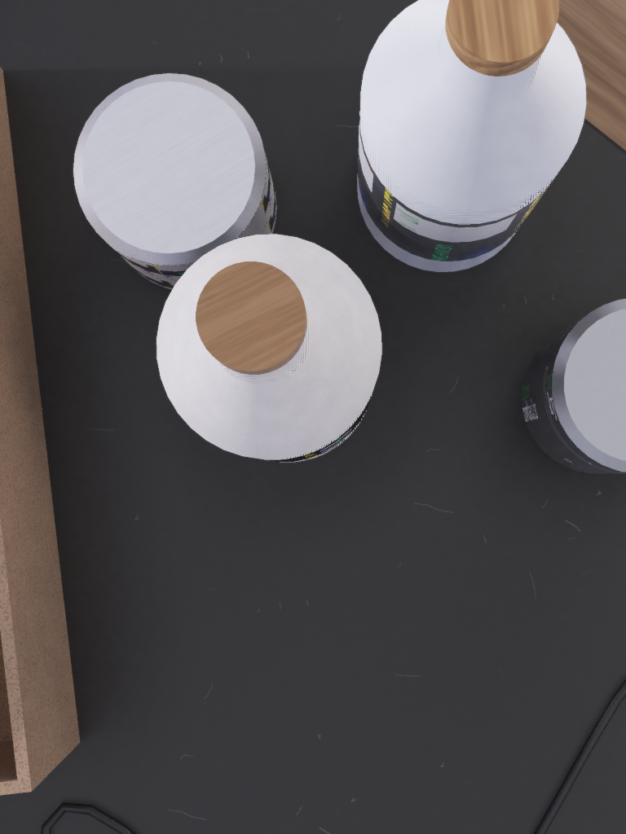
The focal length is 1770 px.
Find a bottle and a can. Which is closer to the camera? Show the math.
Bottle: at (465, 126), depth: about 55.2 cm
Can: at (172, 173), depth: about 67.4 cm
Depths: 55.2 < 67.4
Closer to the camera: bottle
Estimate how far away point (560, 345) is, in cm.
66.3
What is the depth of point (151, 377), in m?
0.78
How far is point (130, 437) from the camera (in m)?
0.78
